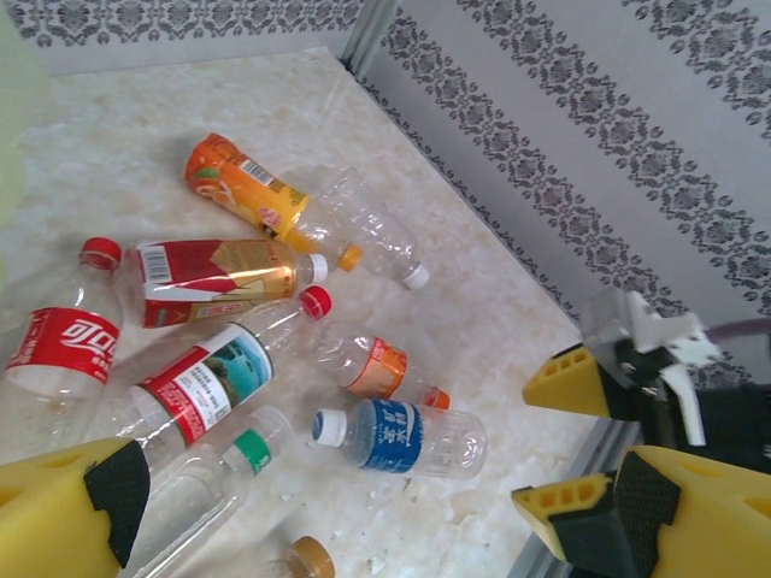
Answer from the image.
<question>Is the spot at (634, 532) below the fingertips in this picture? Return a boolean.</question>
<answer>True.</answer>
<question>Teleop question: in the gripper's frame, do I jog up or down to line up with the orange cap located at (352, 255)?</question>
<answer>In gripper coordinates, pointing straight at the orange cap located at (352, 255) requires the gripper to move down.</answer>
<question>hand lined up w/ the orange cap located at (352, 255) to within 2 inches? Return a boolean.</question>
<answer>False</answer>
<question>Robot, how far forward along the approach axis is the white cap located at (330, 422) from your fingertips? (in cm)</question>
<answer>The white cap located at (330, 422) is 24.2 centimetres ahead.</answer>
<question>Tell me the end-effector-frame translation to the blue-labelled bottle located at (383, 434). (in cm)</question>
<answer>In the end effector's frame, the offset from the fingertips to the blue-labelled bottle located at (383, 434) is 0.3 centimetres right, 21.0 centimetres down and 23.8 centimetres forward.</answer>
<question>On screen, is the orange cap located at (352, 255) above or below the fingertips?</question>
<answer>The orange cap located at (352, 255) appears above the fingertips in the photo.</answer>
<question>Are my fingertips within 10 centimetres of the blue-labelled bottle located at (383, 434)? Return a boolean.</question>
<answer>False</answer>
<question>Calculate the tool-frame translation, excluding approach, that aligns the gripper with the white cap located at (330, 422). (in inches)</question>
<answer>The sideways and vertical offset from the gripper's axis to the white cap located at (330, 422) is 1.7 inches left and 7.9 inches down.</answer>
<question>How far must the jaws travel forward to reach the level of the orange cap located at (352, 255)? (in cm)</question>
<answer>Close to 41.3 centimetres.</answer>
